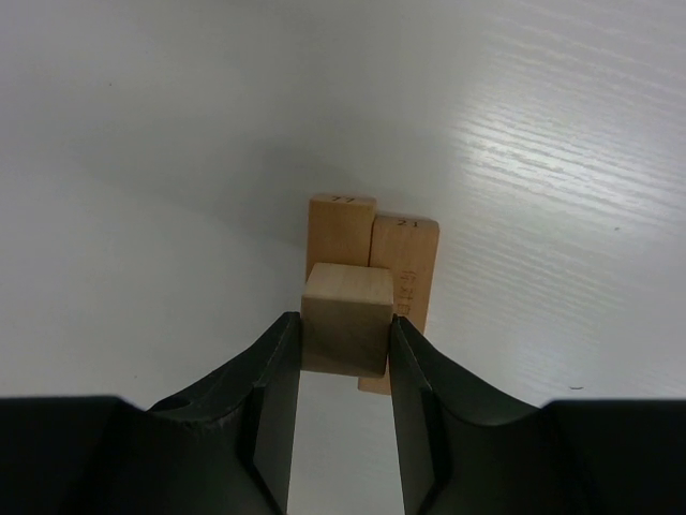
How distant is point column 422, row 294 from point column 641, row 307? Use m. Estimated: 0.088 metres.
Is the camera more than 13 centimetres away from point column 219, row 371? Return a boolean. false
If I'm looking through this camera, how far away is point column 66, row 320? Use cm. The camera is 20.8 centimetres from point column 66, row 320.
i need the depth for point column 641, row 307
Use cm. About 16.6 centimetres from the camera.
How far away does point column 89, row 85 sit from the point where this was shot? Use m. Point column 89, row 85 sits about 0.166 metres away.
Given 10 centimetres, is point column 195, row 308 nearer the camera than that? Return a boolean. false
